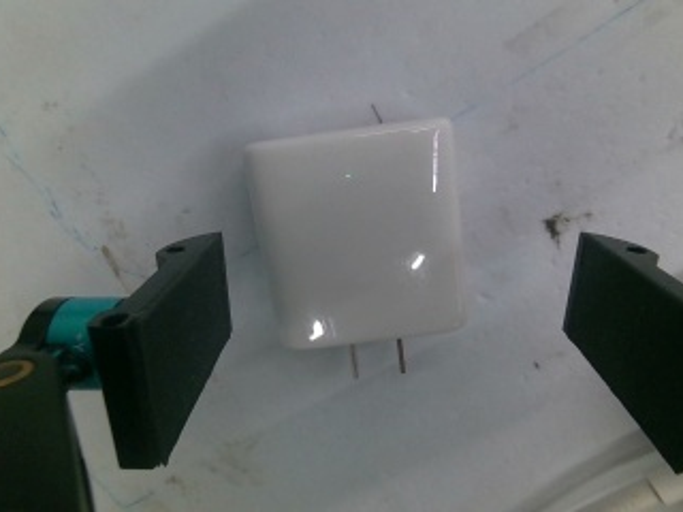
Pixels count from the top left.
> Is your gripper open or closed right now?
My gripper is open, with its two jaws spread apart.
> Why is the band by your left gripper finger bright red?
It isn't red; it's teal.
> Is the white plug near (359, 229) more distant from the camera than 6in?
No.
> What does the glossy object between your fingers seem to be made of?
It seems to be made of smooth, shiny plastic.
